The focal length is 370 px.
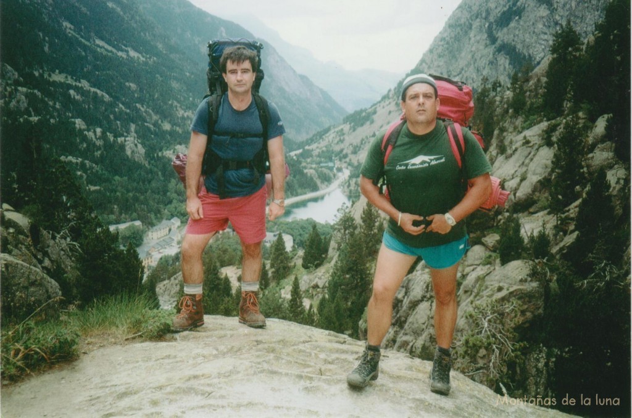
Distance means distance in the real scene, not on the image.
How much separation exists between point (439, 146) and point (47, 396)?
3357mm

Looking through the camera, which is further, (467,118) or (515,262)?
(515,262)

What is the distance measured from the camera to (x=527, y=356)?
8164 millimetres

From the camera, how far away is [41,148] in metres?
34.5

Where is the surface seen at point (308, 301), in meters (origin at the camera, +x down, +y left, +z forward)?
(10.86, 0.90, 43.00)

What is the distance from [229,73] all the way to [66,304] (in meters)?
11.6

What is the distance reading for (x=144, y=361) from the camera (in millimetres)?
3166

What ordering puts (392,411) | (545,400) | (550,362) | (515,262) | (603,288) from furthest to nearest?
(515,262), (603,288), (550,362), (545,400), (392,411)

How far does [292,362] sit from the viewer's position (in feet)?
10.8

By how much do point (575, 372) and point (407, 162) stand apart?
17.9ft

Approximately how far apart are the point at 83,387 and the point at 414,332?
13.2 m

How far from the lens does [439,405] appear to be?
2.84 meters

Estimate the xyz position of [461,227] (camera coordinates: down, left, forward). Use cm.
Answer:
(15, -118, 297)

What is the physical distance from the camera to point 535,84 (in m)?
35.8

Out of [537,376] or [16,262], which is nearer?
[16,262]

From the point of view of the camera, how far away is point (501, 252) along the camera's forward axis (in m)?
14.6

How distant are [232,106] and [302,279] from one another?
158 ft

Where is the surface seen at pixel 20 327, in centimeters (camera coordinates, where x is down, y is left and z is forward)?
(94, 237, 294)

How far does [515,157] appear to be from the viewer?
23.0 m

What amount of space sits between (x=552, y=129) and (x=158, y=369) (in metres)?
24.2

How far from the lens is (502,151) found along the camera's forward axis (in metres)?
29.8

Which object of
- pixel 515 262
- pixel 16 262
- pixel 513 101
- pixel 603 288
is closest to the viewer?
pixel 16 262

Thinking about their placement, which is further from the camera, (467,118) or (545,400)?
(545,400)
